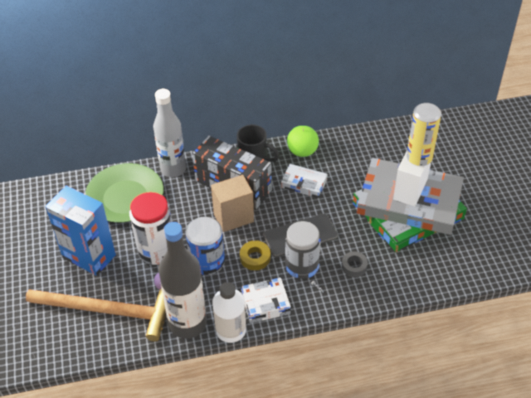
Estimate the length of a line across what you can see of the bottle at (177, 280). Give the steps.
Actual size ~ 7.4 cm
Endpoints: (161, 283), (201, 277)
Apparent size = sqrt((201 - 161)**2 + (283 - 277)**2) = 40 px
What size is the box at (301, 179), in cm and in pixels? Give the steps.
Actual size ~ 9.3 cm
Endpoints: (284, 175), (324, 186)
Apparent size = sqrt((324 - 284)**2 + (186 - 175)**2) = 41 px
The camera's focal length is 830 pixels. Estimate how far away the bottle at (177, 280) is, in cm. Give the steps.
Depth = focal length * actual size / apparent size = 830 * 7.4 / 40 = 153.6 cm
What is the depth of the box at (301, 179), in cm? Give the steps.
Depth = focal length * actual size / apparent size = 830 * 9.3 / 41 = 188.3 cm
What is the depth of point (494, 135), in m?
2.000
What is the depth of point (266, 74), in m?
2.155
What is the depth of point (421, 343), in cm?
260.1
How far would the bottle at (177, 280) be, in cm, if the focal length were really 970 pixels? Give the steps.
Depth = focal length * actual size / apparent size = 970 * 7.4 / 40 = 179.4 cm
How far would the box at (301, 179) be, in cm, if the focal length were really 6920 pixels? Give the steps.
Depth = focal length * actual size / apparent size = 6920 * 9.3 / 41 = 1569.7 cm
